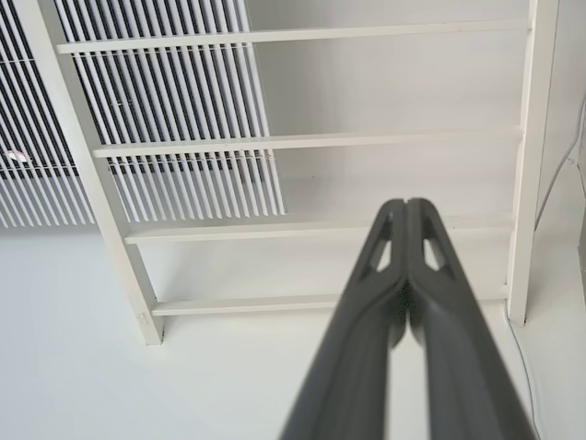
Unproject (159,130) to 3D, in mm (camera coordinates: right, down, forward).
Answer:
(-248, -173, 923)

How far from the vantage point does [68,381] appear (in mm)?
1190

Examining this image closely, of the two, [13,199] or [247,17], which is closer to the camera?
[247,17]

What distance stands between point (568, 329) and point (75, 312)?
1.166m

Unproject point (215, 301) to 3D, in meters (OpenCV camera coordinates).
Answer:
(-0.168, 0.184, 1.118)

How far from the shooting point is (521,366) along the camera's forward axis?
94.7 centimetres

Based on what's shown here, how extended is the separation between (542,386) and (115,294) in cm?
101.8

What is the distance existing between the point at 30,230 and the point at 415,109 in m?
1.024

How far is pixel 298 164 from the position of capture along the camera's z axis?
113.7 cm

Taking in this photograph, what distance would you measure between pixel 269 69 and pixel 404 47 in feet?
1.017

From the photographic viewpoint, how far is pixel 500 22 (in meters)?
0.664

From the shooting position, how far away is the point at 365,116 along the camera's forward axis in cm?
104.8

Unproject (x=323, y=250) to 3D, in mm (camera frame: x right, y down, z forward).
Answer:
(79, 74, 1113)

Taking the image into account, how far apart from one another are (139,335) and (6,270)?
1.312 ft

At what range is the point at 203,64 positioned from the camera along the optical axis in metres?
0.838

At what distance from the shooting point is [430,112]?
1.009 metres

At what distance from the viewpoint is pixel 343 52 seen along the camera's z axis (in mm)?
977

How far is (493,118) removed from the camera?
98.2cm

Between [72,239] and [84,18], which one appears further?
[72,239]

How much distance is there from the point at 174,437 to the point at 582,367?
0.916 metres
